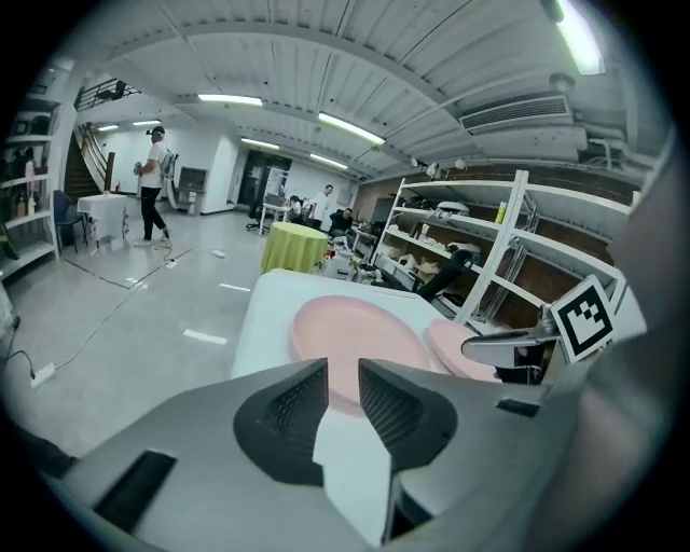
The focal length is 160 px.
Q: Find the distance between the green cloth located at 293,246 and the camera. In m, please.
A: Approximately 1.451 metres.
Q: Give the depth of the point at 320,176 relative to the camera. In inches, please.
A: Its depth is about 211.6 inches.
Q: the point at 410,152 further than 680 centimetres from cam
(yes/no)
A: No
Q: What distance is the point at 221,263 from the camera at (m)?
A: Roughly 1.907 metres from the viewpoint.
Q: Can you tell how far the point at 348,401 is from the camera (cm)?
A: 18.3 centimetres, roughly.
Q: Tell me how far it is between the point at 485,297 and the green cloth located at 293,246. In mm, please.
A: Looks like 2247 millimetres.
